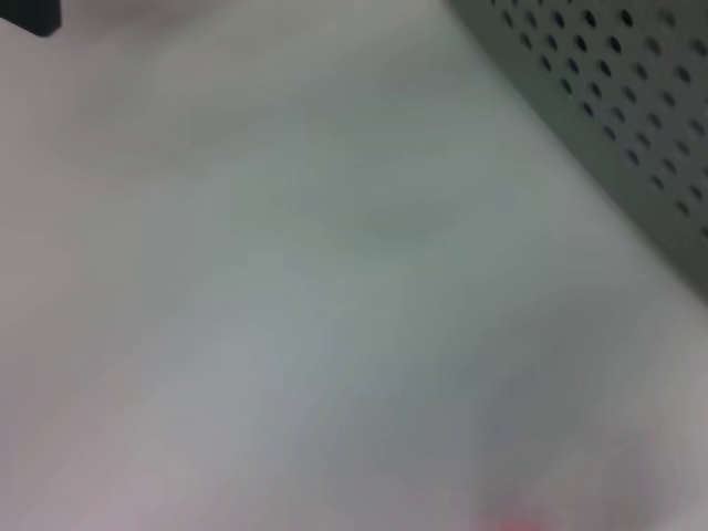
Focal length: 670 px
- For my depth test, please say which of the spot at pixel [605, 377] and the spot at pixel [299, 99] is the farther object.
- The spot at pixel [299, 99]
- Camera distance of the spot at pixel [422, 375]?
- 23.2cm
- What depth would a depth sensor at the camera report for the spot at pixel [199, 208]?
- 26.1cm
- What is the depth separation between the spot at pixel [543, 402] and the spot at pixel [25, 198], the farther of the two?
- 4.6cm
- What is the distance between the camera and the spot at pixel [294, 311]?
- 24.4cm
